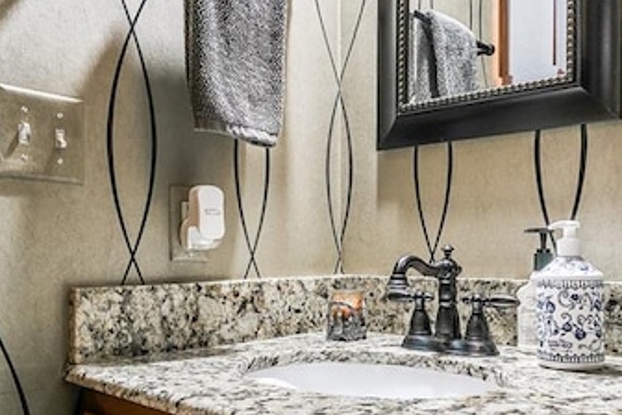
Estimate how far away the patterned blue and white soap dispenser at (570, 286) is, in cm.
79.1
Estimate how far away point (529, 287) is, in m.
0.951
